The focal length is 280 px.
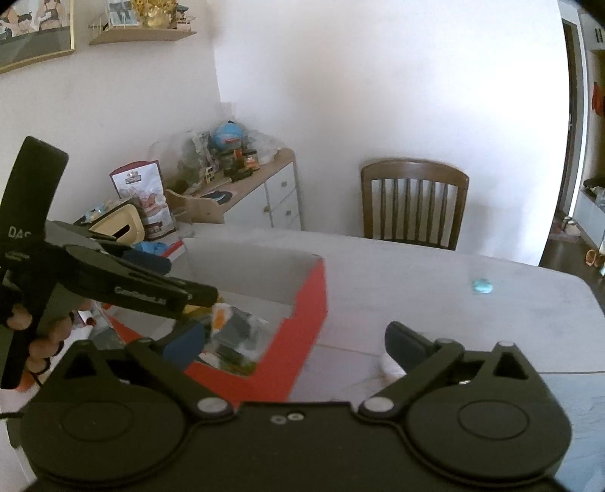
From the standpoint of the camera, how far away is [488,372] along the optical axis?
0.062 meters

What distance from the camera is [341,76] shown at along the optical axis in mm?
959

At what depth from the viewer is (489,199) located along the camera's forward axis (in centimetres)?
100.6

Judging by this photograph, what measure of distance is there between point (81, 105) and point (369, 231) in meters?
1.200

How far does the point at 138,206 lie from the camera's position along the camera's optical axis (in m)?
0.689

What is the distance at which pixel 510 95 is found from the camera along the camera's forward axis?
72.5 cm

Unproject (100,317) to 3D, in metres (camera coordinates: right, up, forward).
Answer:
(-0.410, -0.122, 0.472)

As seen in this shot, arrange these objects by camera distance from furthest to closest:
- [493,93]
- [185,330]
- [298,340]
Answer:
1. [493,93]
2. [298,340]
3. [185,330]

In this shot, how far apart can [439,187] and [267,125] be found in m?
0.804

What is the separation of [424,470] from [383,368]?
32.2cm

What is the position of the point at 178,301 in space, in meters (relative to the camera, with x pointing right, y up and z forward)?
(-0.076, -0.027, 0.167)

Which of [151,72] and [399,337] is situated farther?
[151,72]

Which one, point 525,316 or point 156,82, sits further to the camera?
point 156,82

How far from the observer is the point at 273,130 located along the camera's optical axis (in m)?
1.196

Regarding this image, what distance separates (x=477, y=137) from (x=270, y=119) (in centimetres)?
90.5

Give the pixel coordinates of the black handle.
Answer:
[19,232]

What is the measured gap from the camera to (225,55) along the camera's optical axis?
1036 mm

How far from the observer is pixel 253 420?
0.052 m
